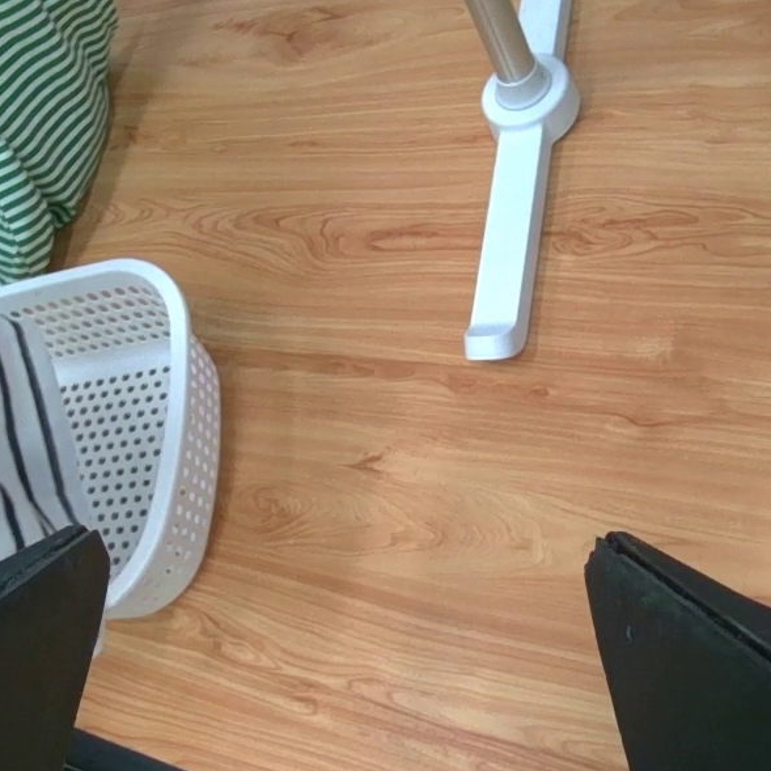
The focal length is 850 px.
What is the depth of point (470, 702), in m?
0.444
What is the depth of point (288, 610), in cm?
50.7
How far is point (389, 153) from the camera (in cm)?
59.8
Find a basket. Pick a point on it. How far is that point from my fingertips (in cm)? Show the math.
Where the fingertips would meet: at (338, 543), depth ≈ 14.9 cm
Basket: at (106, 313), depth ≈ 58.8 cm
Forward = object depth − fingertip depth = 58.8 − 14.9 = 43.9 cm
Right of the fingertips ≈ -16.4 cm
Down from the fingertips ≈ -11.0 cm
Straight-line distance = √(forward² + right² + down²) = √(43.9² + (-16.4)² + (-11.0)²) = 48.1 cm
